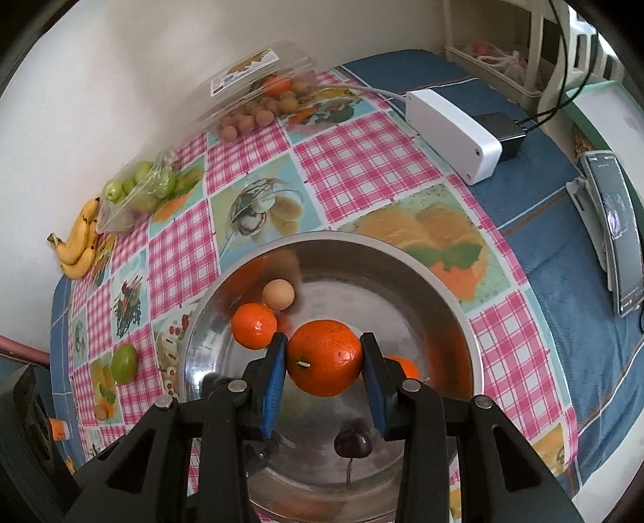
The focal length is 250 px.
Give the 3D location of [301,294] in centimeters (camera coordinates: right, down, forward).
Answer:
(-1.6, 1.5, 20.4)

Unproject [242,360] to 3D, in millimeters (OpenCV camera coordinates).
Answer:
(-69, 74, 201)

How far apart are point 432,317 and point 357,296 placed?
6.1 cm

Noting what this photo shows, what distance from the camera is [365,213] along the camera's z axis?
0.212 meters

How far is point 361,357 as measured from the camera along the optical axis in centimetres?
10.5

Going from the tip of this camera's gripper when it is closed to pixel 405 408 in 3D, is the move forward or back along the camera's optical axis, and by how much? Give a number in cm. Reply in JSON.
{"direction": "back", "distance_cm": 5.9}

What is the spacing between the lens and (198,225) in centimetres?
27.2

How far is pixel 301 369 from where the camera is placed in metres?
0.104

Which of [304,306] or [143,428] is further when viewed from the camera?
[304,306]

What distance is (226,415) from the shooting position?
6.2 centimetres

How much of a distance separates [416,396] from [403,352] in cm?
10.1

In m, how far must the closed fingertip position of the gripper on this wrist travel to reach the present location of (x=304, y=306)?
0.074

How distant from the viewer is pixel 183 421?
0.208 feet

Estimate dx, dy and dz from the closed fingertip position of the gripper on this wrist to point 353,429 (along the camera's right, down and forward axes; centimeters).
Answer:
(2.1, 6.9, 1.7)

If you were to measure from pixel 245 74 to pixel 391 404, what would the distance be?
14.42 inches

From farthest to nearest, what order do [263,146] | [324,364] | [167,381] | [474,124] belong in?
1. [263,146]
2. [167,381]
3. [474,124]
4. [324,364]

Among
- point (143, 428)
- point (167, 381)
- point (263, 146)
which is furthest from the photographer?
point (263, 146)

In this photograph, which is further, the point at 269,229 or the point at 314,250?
the point at 269,229

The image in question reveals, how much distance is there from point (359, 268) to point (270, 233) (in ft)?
0.332

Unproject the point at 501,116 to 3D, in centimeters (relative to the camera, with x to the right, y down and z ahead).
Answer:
(19.1, -16.8, 16.6)

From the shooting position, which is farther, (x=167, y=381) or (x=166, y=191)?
(x=166, y=191)

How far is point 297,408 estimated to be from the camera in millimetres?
177

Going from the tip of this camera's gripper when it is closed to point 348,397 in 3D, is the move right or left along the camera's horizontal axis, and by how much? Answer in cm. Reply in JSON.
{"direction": "right", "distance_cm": 2.0}

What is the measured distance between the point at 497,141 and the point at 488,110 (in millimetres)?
138

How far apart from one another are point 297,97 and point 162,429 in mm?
381

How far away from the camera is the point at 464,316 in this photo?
134mm

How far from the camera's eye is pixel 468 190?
19.1 centimetres
